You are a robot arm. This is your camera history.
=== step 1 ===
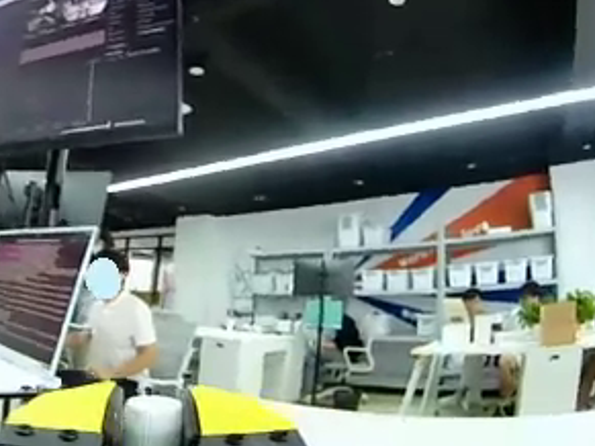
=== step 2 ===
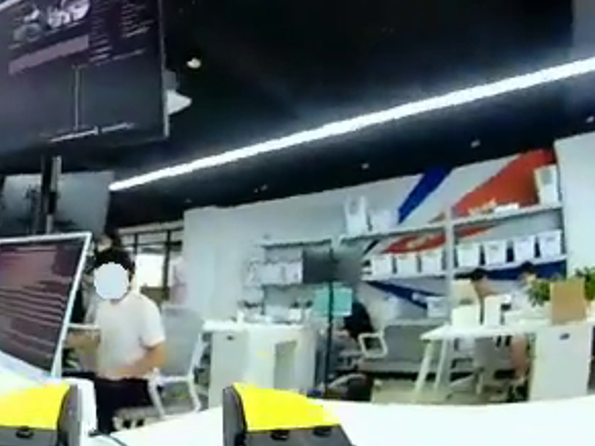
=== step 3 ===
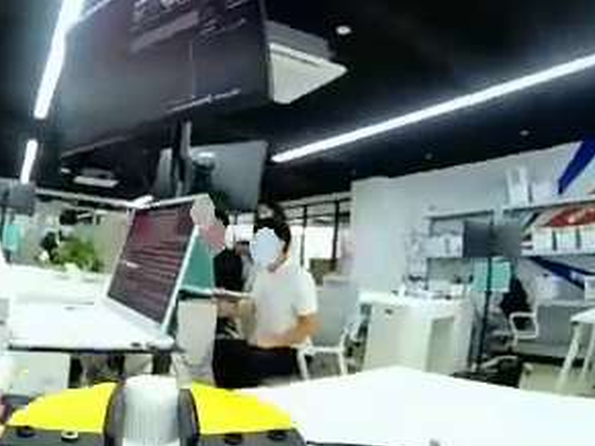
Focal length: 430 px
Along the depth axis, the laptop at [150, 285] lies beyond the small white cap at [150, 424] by 2.0 ft.
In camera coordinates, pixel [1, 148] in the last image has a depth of 14.6 ft.
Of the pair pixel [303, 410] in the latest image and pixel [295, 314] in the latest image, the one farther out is pixel [295, 314] in the latest image.
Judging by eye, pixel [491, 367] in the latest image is 11.7 ft from the camera.
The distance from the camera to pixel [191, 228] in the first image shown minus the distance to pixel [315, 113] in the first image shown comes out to 6.9 ft.
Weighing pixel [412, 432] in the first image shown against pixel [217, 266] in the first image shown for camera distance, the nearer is pixel [412, 432] in the first image shown.
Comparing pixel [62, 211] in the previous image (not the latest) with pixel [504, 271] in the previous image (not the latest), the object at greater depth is pixel [504, 271] in the previous image (not the latest).
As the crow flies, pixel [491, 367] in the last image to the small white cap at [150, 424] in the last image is 13.6 ft.
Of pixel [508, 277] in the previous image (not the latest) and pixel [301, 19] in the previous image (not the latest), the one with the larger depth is pixel [508, 277] in the previous image (not the latest).
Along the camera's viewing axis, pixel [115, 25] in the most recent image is 2.6 ft out.
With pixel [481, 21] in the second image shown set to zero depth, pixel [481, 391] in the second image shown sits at 2.0 ft.
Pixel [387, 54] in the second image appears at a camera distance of 11.0 ft.
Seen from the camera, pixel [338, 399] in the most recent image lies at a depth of 2.6 ft.
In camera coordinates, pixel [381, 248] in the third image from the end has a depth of 17.3 ft.
